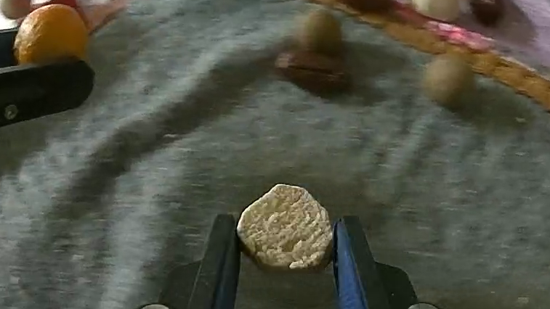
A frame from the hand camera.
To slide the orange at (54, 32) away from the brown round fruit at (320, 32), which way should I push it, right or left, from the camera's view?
left
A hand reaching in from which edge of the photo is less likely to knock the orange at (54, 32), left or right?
right
